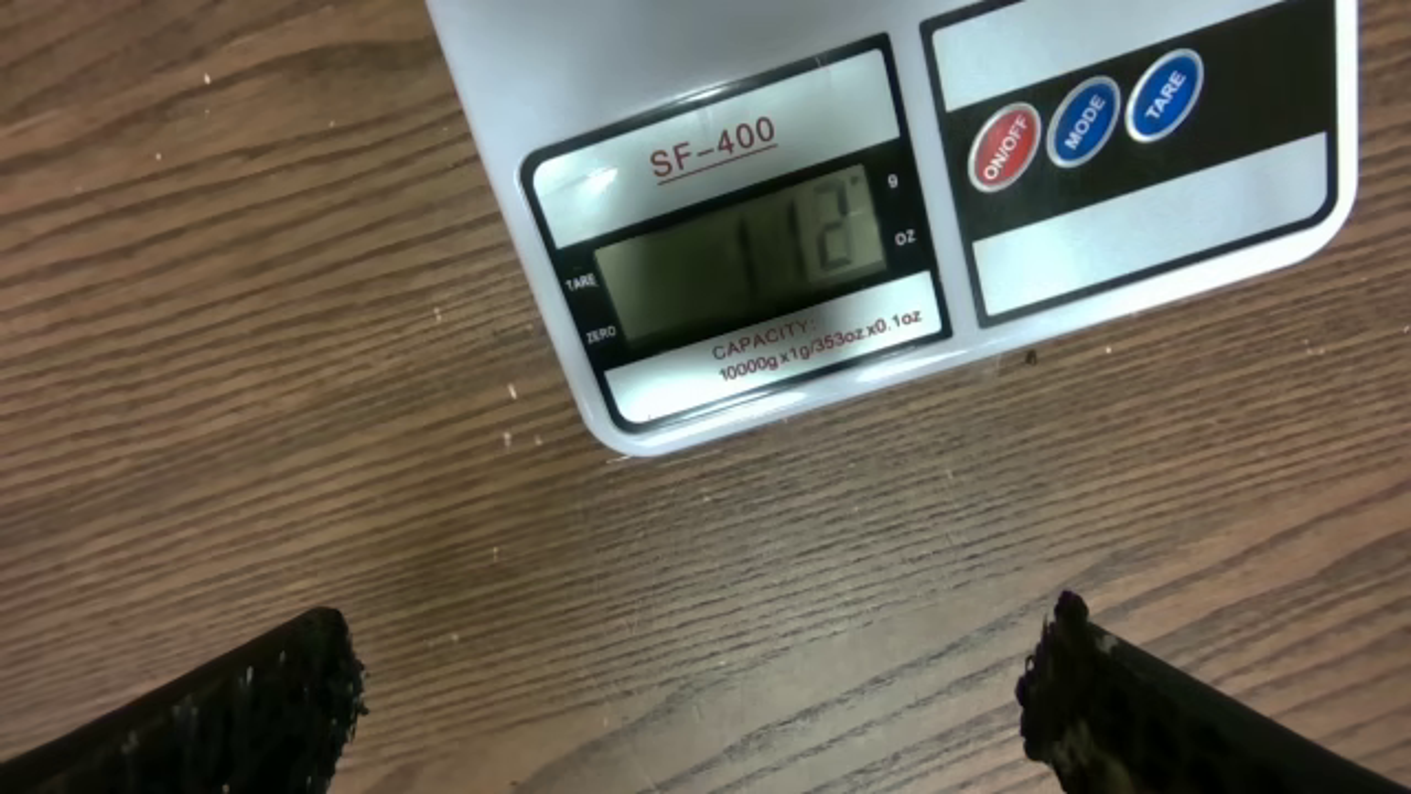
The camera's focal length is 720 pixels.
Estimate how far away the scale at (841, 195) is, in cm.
13.4
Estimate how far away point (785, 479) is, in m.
0.16
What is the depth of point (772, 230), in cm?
13.2
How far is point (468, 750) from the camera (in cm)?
17.6
